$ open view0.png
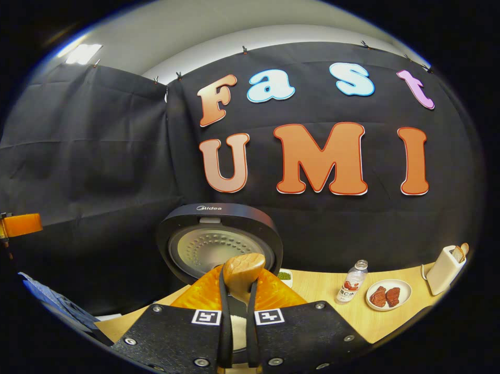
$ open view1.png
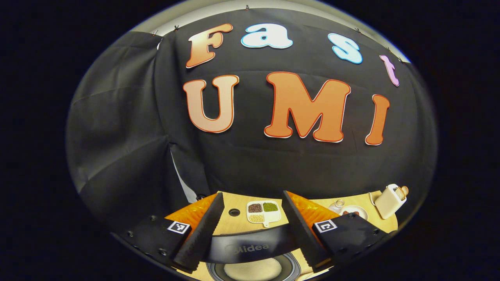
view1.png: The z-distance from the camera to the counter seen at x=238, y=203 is 56.0 centimeters.
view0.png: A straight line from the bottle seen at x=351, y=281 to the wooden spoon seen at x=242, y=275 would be 43.4 centimeters long.
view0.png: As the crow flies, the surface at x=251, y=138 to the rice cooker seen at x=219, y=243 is 55.4 centimeters.
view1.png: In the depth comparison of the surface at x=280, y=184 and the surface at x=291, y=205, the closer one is the surface at x=291, y=205.
